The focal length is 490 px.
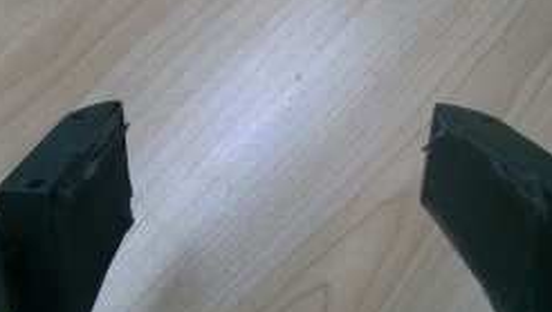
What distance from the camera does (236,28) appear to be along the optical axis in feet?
0.596

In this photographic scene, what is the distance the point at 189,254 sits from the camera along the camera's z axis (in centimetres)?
14.7

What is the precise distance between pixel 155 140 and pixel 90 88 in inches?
1.21

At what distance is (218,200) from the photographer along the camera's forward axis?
15.5cm

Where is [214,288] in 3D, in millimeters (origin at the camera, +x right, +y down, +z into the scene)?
(-19, 39, 145)

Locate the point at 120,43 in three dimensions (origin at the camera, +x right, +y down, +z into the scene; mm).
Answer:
(-57, -41, 173)

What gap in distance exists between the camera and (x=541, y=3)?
0.666 ft

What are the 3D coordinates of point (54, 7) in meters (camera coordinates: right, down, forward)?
(-0.084, -0.056, 0.176)

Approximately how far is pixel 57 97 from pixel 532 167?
0.144 m

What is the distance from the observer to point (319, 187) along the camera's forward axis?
16.1cm

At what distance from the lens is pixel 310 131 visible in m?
0.168

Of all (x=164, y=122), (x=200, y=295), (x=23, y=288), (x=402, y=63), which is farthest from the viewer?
(x=402, y=63)

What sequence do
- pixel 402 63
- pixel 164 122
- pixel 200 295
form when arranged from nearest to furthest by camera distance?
pixel 200 295, pixel 164 122, pixel 402 63

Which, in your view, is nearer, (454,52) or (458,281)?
(458,281)

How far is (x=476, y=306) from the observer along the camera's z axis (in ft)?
0.498

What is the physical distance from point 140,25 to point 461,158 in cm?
12.9

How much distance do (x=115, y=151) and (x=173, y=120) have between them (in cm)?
7.2

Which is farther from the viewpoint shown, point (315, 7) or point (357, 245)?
point (315, 7)

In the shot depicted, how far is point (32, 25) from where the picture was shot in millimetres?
172

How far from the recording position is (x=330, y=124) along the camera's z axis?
0.559 ft

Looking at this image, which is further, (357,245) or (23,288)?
(357,245)

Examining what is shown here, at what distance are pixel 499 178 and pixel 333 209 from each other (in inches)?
3.08

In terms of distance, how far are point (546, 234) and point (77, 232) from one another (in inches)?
2.86
